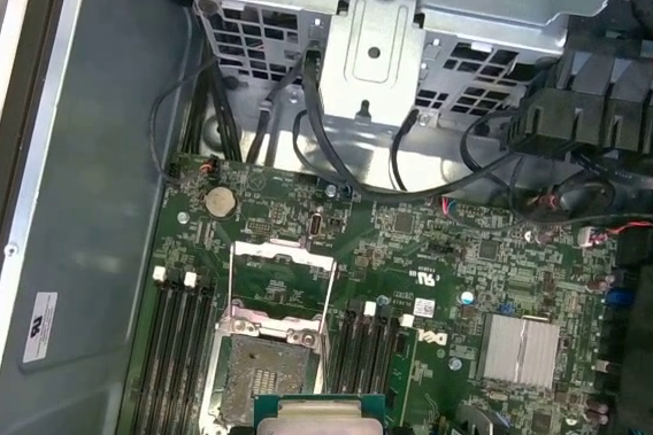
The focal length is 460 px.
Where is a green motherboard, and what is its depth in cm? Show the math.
Pixel: (425, 288)
Endpoints: (139, 316), (588, 397)
Span in the image = sqrt((588 - 139)**2 + (397 - 316)**2) = 456 px
Actual span ~ 29.9 cm
Distance from the camera = focal length * actual span / span in the image = 460 * 29.9 / 456 = 30.2 cm
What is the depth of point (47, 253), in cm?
18.6
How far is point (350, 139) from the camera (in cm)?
32.3
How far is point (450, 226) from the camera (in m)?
0.304
